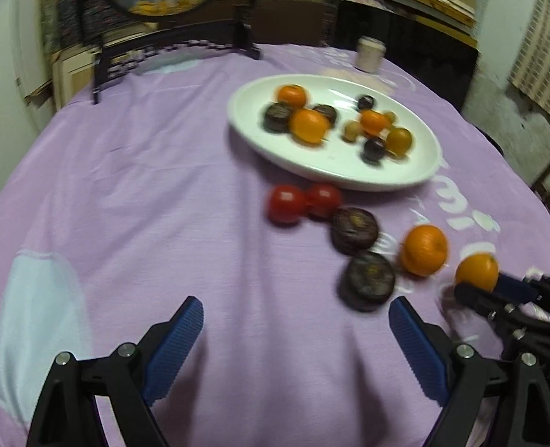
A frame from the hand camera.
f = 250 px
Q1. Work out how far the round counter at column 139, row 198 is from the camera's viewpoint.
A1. Around 0.207 metres

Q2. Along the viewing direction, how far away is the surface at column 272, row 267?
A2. Around 0.177 metres

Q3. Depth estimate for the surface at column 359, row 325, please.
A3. Around 0.154 metres

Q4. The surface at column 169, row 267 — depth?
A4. Around 0.168 metres

